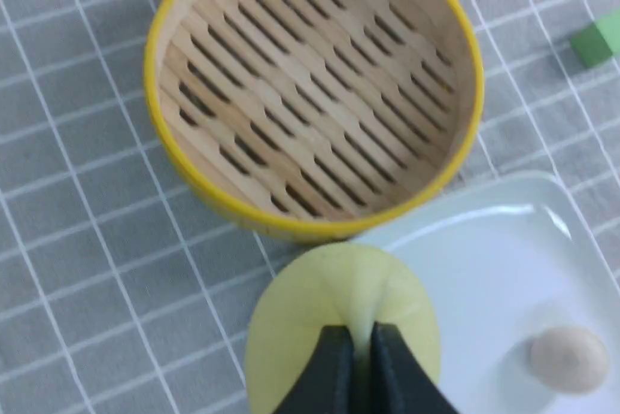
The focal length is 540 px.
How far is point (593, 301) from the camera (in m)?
0.410
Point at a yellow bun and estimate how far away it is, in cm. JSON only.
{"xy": [346, 285], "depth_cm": 11.8}
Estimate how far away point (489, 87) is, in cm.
44.0
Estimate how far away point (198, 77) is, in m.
0.365
